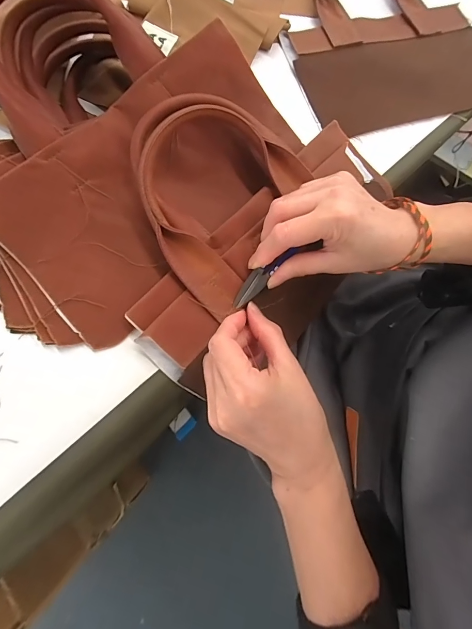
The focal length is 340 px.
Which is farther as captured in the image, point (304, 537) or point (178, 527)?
point (178, 527)

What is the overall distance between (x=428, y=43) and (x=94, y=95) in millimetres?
387

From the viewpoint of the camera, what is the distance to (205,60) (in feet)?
0.80

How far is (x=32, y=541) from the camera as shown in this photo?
0.959ft

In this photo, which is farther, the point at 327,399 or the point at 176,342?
the point at 327,399

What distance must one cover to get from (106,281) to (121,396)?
8.8 centimetres

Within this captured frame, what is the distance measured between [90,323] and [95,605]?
1.11m

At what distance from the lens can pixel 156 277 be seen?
281mm

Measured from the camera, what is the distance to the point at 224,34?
0.23 m

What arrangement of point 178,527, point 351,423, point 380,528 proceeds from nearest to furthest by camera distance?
point 380,528 → point 351,423 → point 178,527

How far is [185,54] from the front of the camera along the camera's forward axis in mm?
239

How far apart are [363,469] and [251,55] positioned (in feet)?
1.46

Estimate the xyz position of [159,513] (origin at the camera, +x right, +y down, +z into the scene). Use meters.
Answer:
(-0.238, 0.589, 1.305)

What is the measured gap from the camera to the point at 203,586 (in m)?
1.23

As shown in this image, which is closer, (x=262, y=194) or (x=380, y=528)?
(x=262, y=194)

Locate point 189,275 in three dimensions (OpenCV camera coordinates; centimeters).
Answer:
(-3.5, -3.9, 26.7)

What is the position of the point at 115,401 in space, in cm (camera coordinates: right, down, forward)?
(-8.7, 5.3, 27.5)

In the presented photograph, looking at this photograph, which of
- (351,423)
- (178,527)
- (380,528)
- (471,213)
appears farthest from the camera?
(178,527)

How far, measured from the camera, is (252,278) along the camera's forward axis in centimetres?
27.5

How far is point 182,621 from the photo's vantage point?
1163 millimetres

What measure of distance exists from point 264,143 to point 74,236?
0.17 metres

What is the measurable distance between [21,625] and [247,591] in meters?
0.98

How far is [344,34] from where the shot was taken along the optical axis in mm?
319
